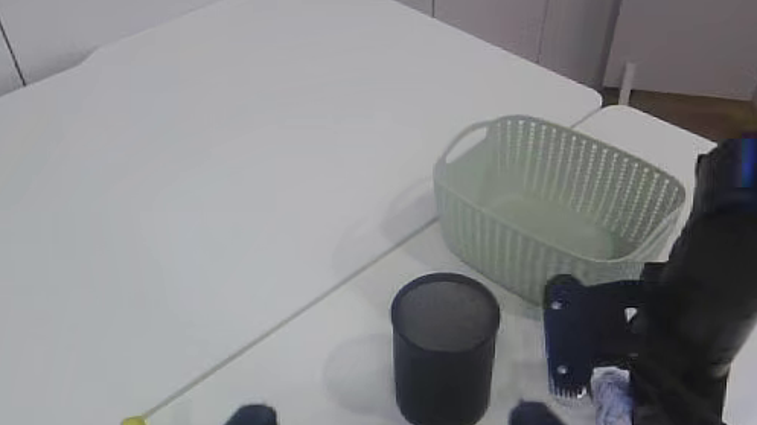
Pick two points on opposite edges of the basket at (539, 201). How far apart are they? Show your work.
Actual size ~ 17.2 cm
Edge pixels: (508, 288), (584, 136)
Size in pixels = sqrt((584 - 508)**2 + (288 - 136)**2) = 170 px
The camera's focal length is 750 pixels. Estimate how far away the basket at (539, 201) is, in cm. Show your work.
Distance from the camera = focal length * actual size / size in pixels = 750 * 17.2 / 170 = 75.9 cm
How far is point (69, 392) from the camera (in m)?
0.65
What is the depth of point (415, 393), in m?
0.58
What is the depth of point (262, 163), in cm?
86.8
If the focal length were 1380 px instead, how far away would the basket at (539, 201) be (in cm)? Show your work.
Distance from the camera = focal length * actual size / size in pixels = 1380 * 17.2 / 170 = 139.6 cm
